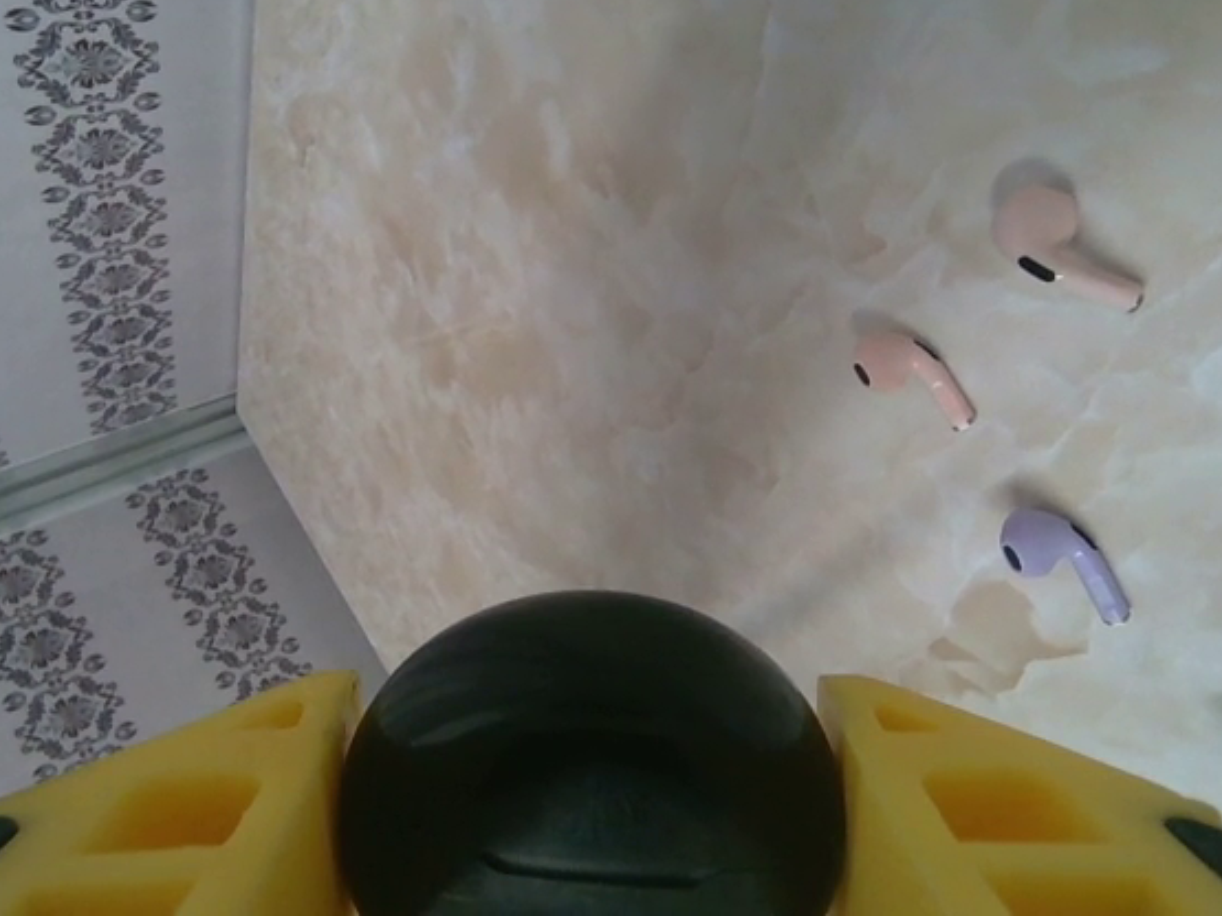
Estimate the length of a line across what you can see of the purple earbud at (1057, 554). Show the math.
Actual span ≈ 3.0 cm
Endpoints: (1005, 524), (1123, 592)
Span in pixels = √((1123 - 1005)² + (592 - 524)²) = 136 px
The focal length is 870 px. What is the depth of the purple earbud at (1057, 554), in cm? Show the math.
Distance from the camera = focal length · actual span / span in pixels = 870 · 3.0 / 136 = 19.2 cm
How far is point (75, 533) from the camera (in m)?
0.718
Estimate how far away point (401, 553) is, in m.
0.557
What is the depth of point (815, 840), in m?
0.076
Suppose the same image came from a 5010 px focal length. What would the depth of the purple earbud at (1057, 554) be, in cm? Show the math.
Distance from the camera = focal length · actual span / span in pixels = 5010 · 3.0 / 136 = 110.5 cm
